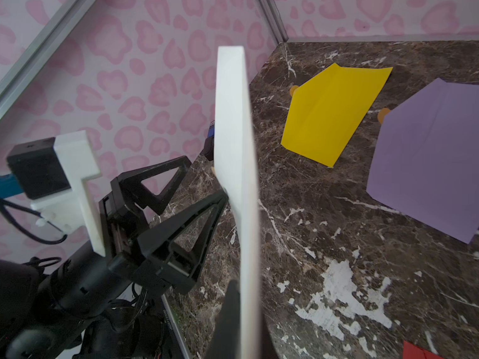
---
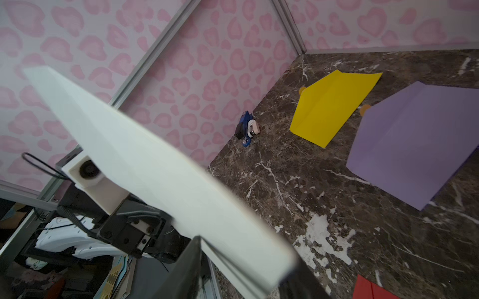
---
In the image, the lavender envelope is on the right.
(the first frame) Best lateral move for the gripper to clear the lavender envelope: left.
